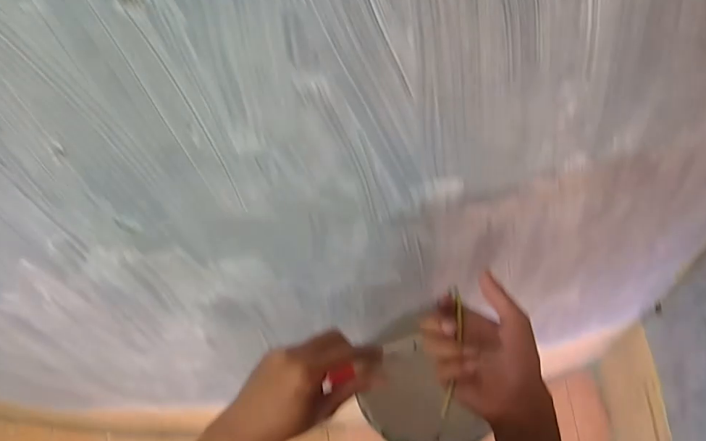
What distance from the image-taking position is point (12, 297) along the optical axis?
564 millimetres

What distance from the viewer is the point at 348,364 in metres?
0.343

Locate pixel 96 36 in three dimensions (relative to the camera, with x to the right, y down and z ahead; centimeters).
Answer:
(-18.8, -13.7, 27.2)

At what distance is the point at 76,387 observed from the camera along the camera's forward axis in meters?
0.964

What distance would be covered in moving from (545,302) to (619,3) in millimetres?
642

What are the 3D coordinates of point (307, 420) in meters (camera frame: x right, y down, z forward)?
(-0.030, 0.162, 0.336)

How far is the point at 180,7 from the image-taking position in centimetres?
27.1

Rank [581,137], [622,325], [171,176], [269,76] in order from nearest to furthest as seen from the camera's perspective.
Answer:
[269,76] < [171,176] < [581,137] < [622,325]

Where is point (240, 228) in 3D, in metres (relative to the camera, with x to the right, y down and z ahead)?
(-0.127, 0.010, 0.494)

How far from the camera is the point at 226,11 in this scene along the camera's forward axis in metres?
0.283

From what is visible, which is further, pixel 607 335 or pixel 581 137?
pixel 607 335

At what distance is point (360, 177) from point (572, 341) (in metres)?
1.002

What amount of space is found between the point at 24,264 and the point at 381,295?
527 millimetres

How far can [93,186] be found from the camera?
398mm

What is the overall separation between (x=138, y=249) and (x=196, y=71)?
27.2 cm

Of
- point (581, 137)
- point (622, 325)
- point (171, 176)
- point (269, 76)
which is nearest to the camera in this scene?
point (269, 76)

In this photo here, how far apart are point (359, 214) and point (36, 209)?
1.215 ft

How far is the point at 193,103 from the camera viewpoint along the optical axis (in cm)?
34.2

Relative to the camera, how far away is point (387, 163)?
446 millimetres

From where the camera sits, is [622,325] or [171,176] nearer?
[171,176]

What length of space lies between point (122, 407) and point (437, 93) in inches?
48.51

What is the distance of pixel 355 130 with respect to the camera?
0.402 m
